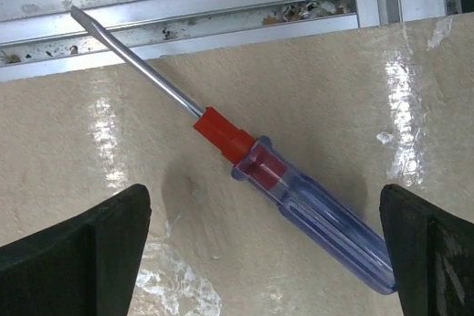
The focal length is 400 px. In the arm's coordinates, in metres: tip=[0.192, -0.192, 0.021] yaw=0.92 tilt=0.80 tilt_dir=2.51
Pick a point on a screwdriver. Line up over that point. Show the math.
Screwdriver: pixel (311, 209)
Spot straight below the gripper: (265, 192)
Error right in the picture: about 0.018 m
Error up in the picture: about -0.007 m
Picture right, in the arm's axes = (cos(yaw), sin(yaw)) = (cos(0.92), sin(0.92)) = (0.606, 0.796)
Picture up, in the arm's axes = (-sin(yaw), cos(yaw)) = (-0.796, 0.606)
Move = error right * picture right + error up * picture up = 0.018 * (0.606, 0.796) + (-0.007) * (-0.796, 0.606) = (0.016, 0.010) m
Target = tip + move = (0.192, -0.192) + (0.016, 0.010) = (0.208, -0.182) m
Distance to move = sqrt(0.016^2 + 0.010^2) = 0.019 m
Already lined up (within 0.02 m)? 0.019 < 0.02, so yes
